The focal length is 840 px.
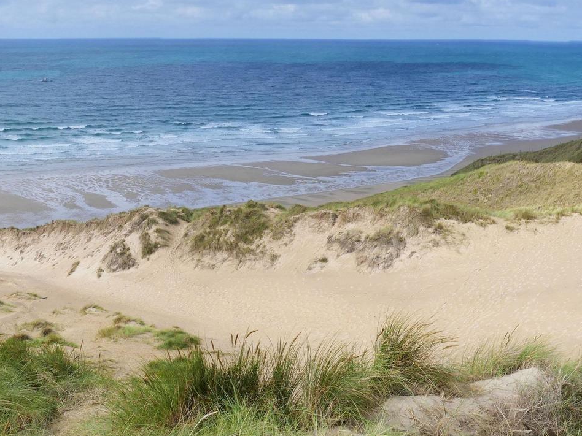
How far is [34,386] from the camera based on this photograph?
21.2ft

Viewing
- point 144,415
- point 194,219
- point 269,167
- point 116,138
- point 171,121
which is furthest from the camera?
point 171,121

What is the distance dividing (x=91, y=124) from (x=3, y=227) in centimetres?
3068

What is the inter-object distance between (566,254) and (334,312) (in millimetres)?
4857

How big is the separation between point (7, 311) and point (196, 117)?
161 feet

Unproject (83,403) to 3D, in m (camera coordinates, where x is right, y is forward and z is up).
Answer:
(-1.57, 6.21, -1.40)

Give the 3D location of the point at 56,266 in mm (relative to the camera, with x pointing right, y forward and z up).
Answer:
(-5771, 20135, -1186)

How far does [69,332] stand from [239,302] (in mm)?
5565

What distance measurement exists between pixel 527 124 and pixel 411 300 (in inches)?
1886

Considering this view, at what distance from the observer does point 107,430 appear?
4702 millimetres

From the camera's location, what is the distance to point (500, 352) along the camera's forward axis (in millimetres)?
6225

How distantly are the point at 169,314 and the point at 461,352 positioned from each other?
7.97 metres

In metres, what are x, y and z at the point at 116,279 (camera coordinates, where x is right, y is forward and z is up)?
(-3.96, 18.60, -1.39)

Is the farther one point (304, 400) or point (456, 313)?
point (456, 313)

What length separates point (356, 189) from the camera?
1363 inches

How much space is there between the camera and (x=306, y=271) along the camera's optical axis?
17841 millimetres

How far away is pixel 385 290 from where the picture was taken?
54.7 ft

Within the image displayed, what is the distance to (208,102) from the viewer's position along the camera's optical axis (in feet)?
243

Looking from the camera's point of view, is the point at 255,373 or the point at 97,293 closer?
the point at 255,373

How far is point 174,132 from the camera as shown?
52.4 m

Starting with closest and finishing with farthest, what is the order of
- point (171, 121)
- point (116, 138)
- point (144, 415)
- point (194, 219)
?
point (144, 415), point (194, 219), point (116, 138), point (171, 121)

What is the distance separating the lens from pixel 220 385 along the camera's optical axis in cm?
498

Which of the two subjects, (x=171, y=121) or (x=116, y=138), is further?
(x=171, y=121)
